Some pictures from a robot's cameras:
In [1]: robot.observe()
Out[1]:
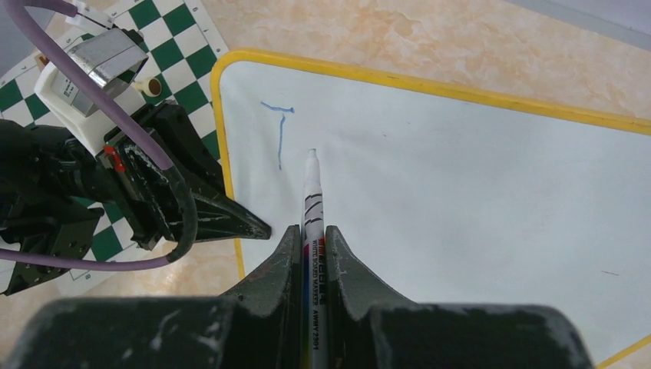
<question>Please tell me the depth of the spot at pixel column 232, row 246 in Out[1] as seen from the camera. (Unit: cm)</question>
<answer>40 cm</answer>
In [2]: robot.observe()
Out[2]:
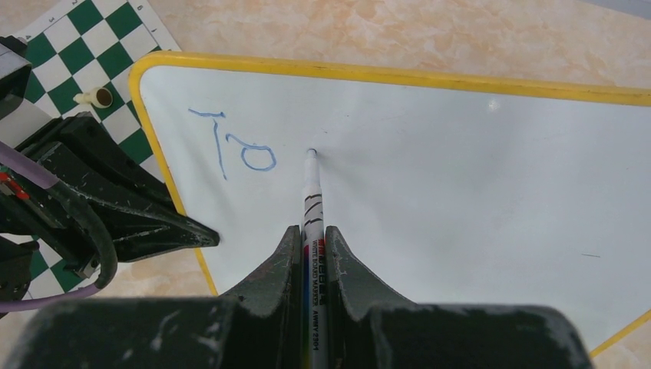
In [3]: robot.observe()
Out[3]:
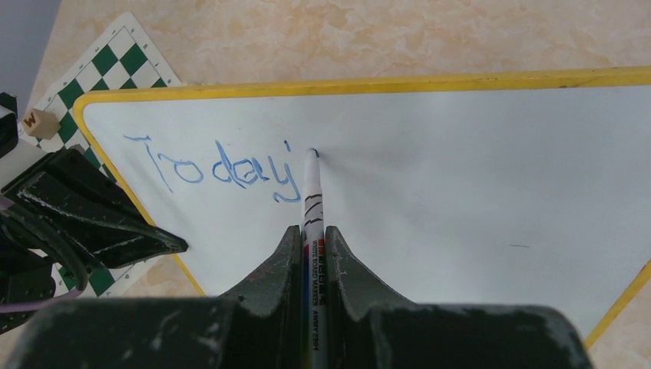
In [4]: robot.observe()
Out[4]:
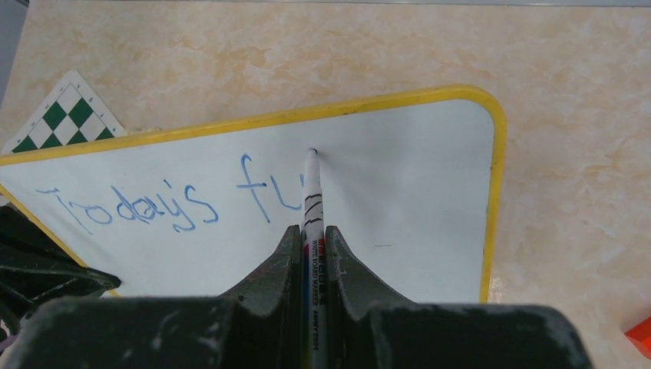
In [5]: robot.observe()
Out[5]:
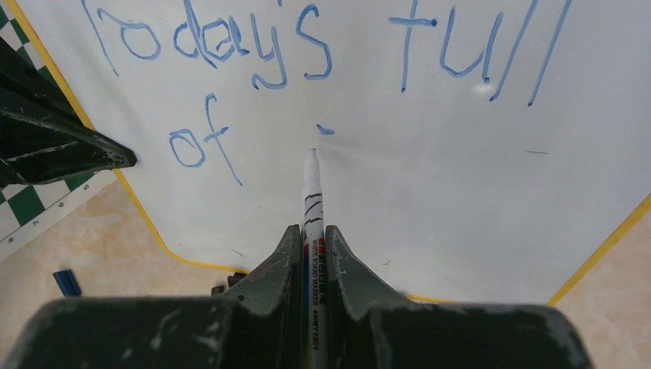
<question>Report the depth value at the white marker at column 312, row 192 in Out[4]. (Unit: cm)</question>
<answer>15 cm</answer>
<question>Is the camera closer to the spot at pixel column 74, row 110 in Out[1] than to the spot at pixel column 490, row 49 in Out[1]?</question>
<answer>yes</answer>
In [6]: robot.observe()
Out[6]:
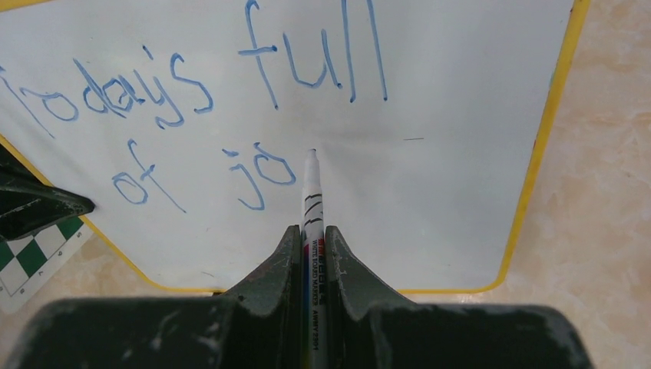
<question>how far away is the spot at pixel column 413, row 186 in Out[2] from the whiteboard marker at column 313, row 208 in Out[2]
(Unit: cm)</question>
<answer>8 cm</answer>
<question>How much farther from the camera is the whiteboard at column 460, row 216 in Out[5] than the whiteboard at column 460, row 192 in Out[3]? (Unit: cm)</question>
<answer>3 cm</answer>
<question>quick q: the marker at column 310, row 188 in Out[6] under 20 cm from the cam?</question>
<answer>yes</answer>
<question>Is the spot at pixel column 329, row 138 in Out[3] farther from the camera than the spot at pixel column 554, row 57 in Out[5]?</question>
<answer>yes</answer>
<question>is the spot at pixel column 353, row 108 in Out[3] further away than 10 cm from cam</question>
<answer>yes</answer>
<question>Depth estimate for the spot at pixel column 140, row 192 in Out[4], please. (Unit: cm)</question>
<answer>23 cm</answer>
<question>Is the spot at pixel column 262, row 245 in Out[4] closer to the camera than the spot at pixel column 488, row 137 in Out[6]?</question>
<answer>no</answer>
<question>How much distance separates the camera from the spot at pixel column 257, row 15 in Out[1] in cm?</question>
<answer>44 cm</answer>
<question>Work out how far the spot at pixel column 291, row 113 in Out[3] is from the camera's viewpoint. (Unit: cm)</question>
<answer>17 cm</answer>
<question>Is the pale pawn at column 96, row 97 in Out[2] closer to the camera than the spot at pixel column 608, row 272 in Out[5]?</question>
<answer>no</answer>
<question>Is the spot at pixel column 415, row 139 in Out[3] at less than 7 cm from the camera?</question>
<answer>no</answer>
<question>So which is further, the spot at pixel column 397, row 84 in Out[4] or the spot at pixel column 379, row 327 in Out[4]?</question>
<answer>the spot at pixel column 397, row 84 in Out[4]</answer>
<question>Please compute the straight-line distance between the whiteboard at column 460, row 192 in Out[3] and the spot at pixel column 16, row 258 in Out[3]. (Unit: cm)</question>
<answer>39 cm</answer>
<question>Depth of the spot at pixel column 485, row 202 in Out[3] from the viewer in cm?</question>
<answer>18 cm</answer>
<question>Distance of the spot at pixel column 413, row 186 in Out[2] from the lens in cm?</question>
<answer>19 cm</answer>
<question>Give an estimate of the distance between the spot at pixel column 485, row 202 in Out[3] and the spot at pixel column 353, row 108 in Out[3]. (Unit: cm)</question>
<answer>9 cm</answer>
